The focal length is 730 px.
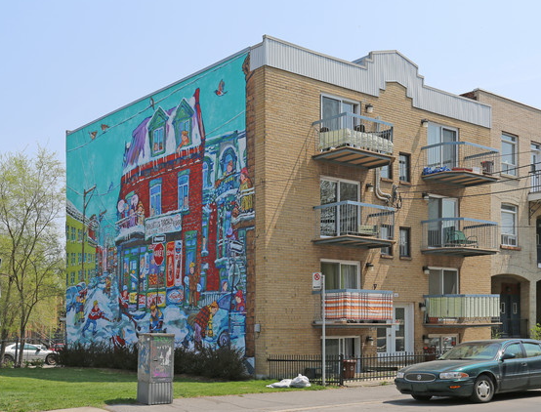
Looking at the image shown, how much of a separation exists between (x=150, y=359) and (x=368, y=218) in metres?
12.0

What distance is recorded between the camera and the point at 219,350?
2271 centimetres

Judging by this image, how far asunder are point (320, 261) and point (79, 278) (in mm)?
14471

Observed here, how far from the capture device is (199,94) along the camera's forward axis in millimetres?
26951

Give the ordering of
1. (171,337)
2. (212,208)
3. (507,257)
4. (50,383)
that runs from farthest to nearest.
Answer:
(507,257), (212,208), (50,383), (171,337)

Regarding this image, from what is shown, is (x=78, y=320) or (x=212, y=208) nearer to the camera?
(x=212, y=208)

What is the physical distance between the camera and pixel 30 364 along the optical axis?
1370 inches

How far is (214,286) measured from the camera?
985 inches

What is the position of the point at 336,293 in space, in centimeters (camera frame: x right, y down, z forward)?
(213, 282, 2350)

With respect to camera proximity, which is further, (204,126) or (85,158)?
(85,158)

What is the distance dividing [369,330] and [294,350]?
11.0 feet

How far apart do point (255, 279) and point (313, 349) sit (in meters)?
3.05

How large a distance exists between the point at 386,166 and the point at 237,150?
6053mm

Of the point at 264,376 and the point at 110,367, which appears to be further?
the point at 110,367

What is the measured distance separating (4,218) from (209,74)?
44.2 feet

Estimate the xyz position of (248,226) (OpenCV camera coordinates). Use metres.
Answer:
(-0.72, 0.65, 23.77)

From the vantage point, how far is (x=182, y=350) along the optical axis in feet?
81.7

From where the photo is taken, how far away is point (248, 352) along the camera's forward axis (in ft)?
76.2

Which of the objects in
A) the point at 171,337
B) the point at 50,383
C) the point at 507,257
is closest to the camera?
the point at 171,337

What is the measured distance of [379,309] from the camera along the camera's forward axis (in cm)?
2433

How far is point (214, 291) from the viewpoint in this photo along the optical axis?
25.0 metres

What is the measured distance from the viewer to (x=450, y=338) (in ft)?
93.3

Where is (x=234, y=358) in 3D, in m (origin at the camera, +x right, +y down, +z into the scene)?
(-1.10, 4.70, 22.40)
